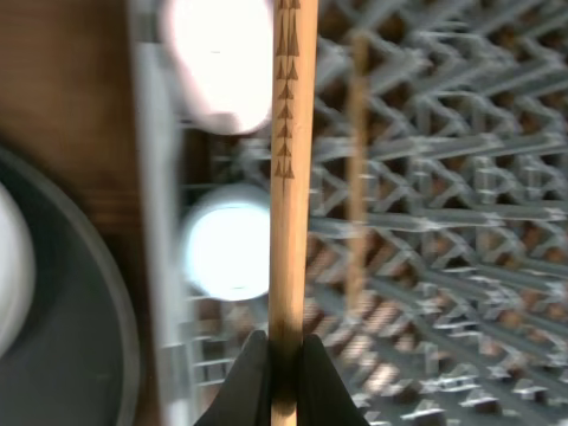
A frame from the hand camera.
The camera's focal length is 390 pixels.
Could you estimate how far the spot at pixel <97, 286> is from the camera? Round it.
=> I'd say 28cm.
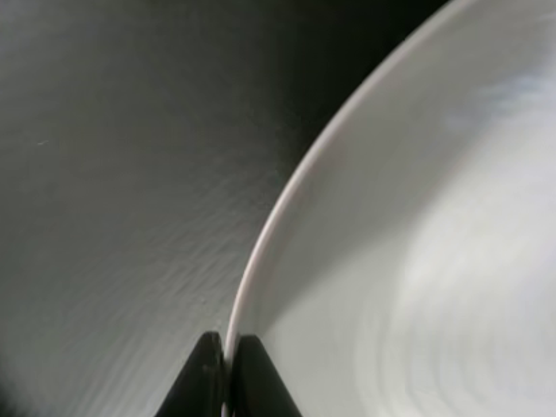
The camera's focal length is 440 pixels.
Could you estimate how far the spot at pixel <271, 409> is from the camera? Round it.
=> I'd say 6cm.
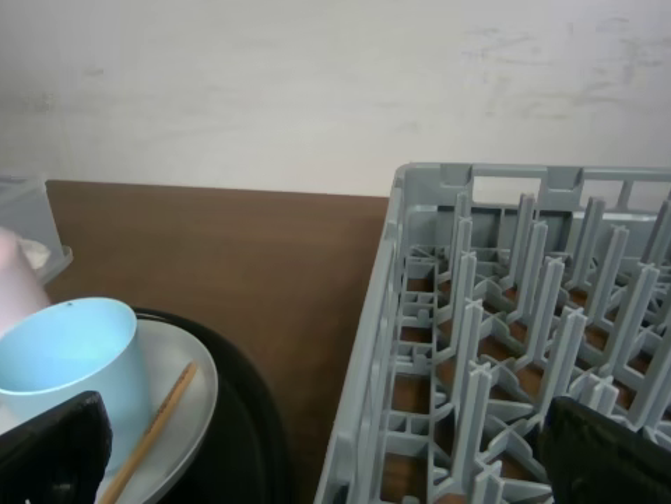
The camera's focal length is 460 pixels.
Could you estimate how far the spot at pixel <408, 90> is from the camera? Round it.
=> I'd say 56cm.
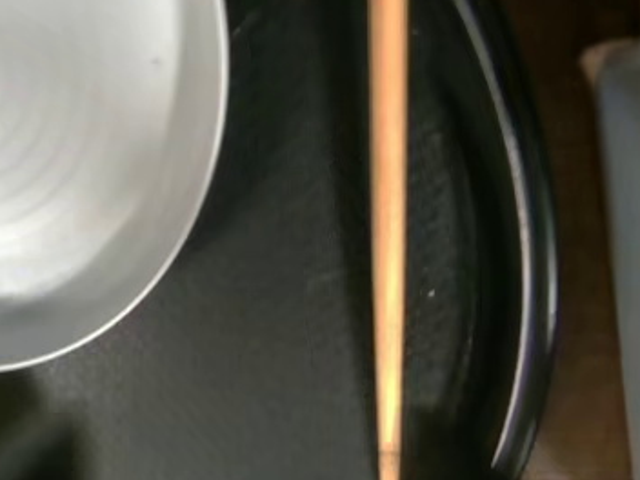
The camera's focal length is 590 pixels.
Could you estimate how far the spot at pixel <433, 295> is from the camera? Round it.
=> I'd say 18cm.
